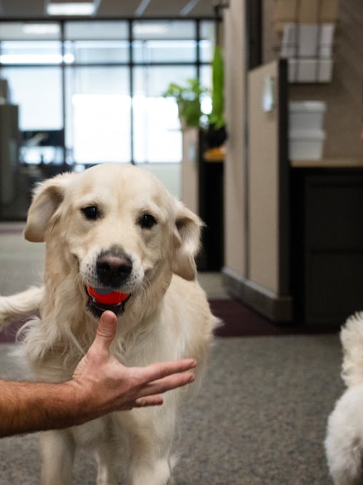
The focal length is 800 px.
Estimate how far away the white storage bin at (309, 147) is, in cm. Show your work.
Edges: (289, 144), (324, 144)
Physical size ≈ 19.7 cm
Size in the image = 324 − 289 = 35 px
Depth = focal length × physical size ÷ size in the image = 800 × 19.7 ÷ 35 = 450.3 cm
